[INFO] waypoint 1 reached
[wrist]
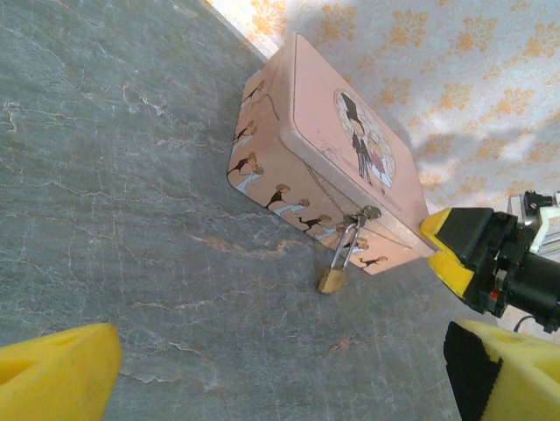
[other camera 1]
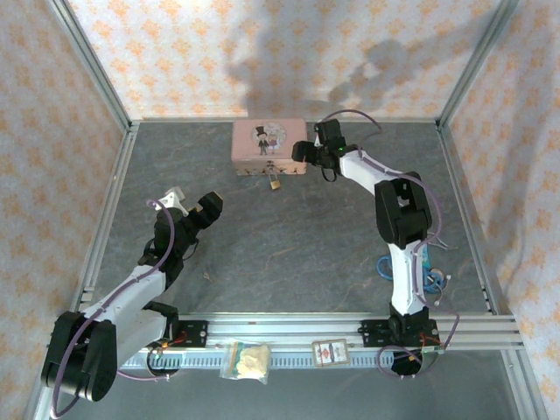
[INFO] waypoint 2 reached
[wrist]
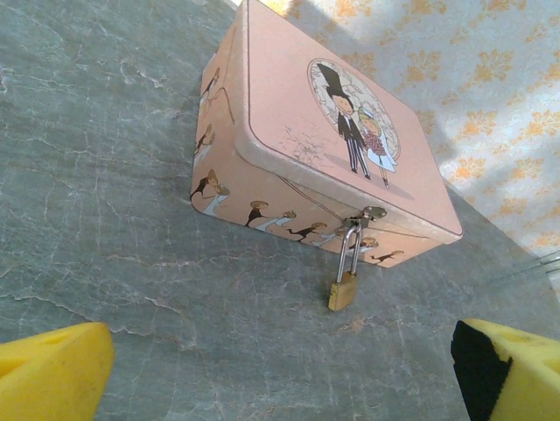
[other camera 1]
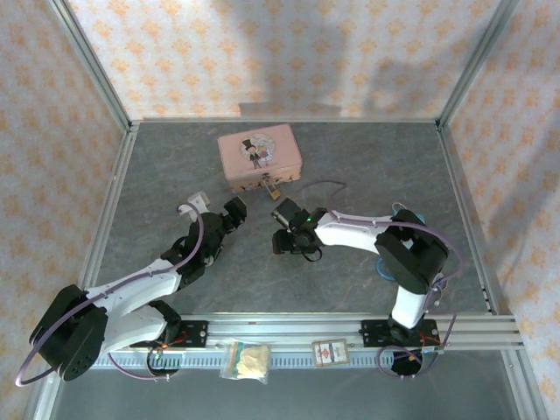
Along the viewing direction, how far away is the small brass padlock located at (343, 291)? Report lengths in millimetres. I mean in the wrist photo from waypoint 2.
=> about 285 mm
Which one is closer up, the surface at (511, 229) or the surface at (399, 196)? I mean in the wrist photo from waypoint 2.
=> the surface at (399, 196)
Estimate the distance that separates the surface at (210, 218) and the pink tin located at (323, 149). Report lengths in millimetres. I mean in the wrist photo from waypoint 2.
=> about 100 mm
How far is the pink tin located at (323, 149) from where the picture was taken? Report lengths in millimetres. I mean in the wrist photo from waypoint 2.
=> about 245 mm
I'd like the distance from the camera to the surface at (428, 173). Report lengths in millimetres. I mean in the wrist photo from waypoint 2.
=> about 343 mm
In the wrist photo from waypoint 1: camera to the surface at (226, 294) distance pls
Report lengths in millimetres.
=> about 261 mm
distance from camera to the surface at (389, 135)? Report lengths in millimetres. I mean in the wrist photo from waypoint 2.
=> about 328 mm
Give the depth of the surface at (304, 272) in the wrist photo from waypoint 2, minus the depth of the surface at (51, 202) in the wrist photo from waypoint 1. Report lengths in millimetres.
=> 97 mm
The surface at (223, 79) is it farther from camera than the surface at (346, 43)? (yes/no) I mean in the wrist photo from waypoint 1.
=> no
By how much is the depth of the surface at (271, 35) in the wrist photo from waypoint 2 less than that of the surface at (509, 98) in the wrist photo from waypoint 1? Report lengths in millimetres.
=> 255 mm
